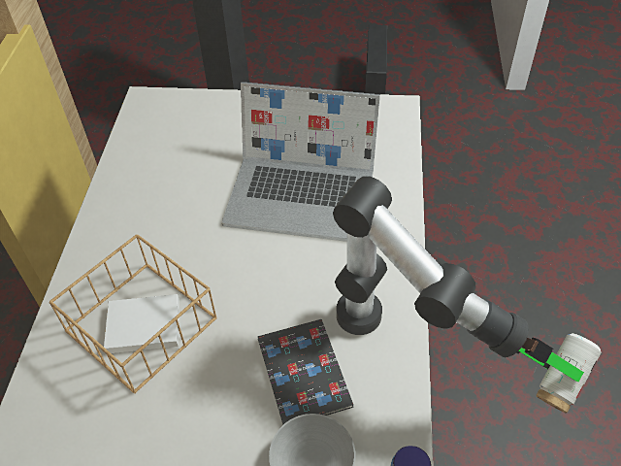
Out of the book seen at 304,371 and the jar seen at 561,383, which is closer in?
the jar
Give me the range from the camera to the laptop seen at 300,157.
1.75 meters
The box seen at 141,323 — depth?
1.44 meters
